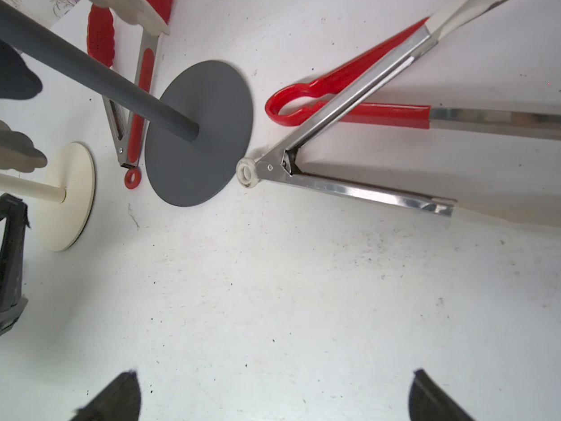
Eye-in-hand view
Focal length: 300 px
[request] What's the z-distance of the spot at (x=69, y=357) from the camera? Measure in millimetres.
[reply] 343 mm
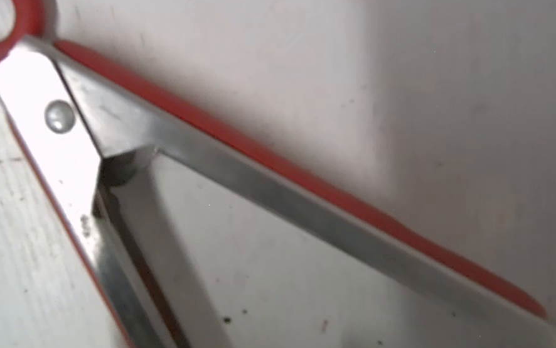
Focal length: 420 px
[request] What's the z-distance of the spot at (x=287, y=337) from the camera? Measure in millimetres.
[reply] 117 mm
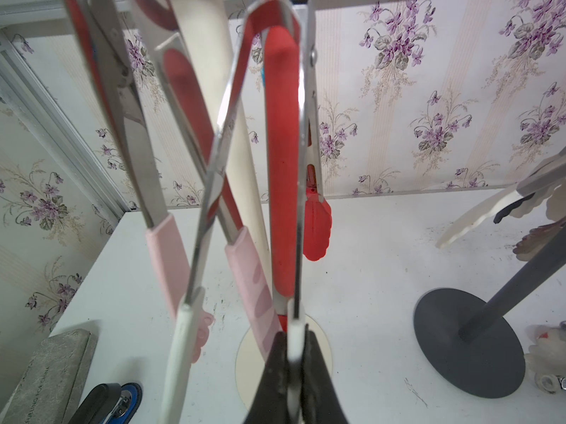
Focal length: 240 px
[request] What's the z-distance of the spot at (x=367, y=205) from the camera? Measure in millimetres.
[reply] 534 mm
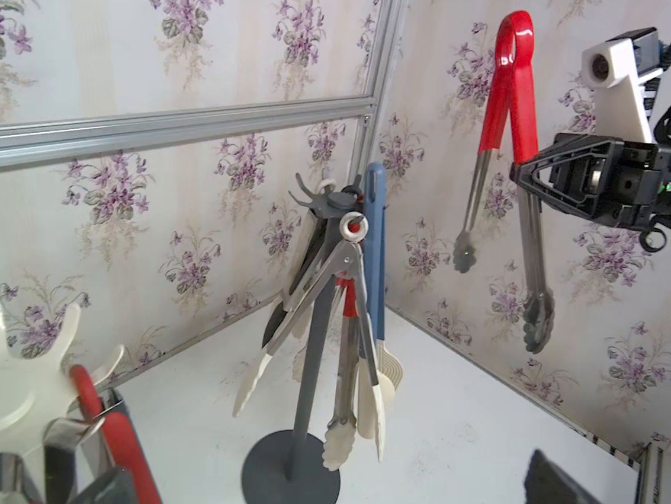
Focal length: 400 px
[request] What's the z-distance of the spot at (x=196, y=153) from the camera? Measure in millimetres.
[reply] 636 mm
